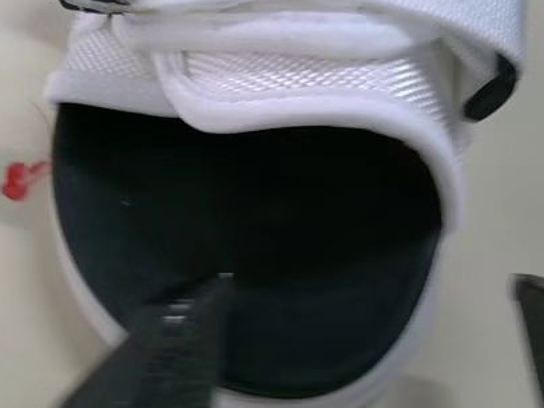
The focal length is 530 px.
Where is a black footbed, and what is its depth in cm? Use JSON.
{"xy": [333, 311], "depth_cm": 10.7}
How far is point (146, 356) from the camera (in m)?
0.069
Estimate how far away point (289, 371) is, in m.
0.102
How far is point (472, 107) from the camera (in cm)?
10.9
